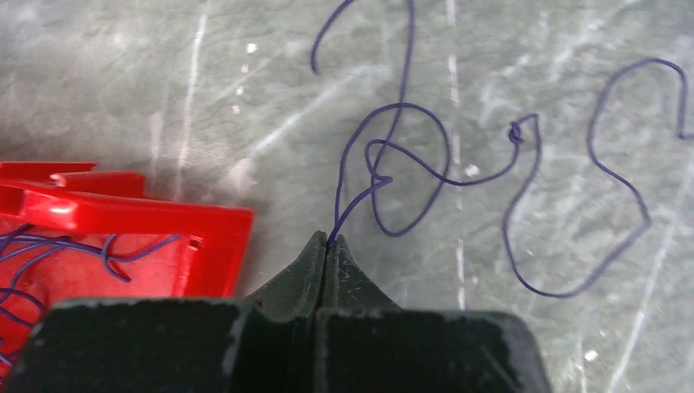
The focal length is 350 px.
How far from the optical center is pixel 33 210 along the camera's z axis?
0.087 m

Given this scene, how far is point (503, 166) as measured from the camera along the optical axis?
0.193 meters

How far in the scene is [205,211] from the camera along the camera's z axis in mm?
123

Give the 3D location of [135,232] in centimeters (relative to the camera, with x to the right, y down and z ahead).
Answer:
(-6.2, 1.0, 10.3)

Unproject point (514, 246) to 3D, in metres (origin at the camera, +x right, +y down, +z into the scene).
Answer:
(0.096, 0.027, 0.200)

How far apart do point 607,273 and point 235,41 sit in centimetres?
24.7

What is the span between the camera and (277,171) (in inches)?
6.81

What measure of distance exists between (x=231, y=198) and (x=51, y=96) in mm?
88

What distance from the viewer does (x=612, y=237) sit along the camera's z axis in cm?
21.0

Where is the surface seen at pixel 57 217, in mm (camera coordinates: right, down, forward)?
(-73, 5, 88)

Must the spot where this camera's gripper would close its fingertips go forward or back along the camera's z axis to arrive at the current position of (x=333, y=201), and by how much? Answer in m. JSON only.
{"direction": "forward", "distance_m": 0.030}

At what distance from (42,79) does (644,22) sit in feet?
1.013

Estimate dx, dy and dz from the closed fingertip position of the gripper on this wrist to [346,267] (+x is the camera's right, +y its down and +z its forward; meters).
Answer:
(0.006, 0.002, -0.047)

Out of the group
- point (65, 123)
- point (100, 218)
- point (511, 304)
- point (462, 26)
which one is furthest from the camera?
point (511, 304)

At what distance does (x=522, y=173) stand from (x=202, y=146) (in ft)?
0.554

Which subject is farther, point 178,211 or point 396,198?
point 396,198

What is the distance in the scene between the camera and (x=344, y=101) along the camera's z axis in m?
0.175

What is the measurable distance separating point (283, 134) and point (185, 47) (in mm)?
59

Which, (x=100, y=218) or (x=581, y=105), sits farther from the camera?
(x=581, y=105)

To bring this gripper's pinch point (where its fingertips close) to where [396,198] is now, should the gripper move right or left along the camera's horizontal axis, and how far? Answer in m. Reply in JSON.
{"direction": "right", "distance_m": 0.032}

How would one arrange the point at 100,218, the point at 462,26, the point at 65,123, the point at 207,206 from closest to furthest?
the point at 100,218 < the point at 207,206 < the point at 65,123 < the point at 462,26

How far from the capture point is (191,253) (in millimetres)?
128

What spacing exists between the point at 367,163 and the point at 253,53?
0.075 metres

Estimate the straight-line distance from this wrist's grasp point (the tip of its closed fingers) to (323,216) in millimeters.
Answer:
32

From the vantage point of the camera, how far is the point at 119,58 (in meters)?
0.156

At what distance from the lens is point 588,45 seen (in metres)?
0.194

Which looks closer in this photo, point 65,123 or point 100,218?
point 100,218
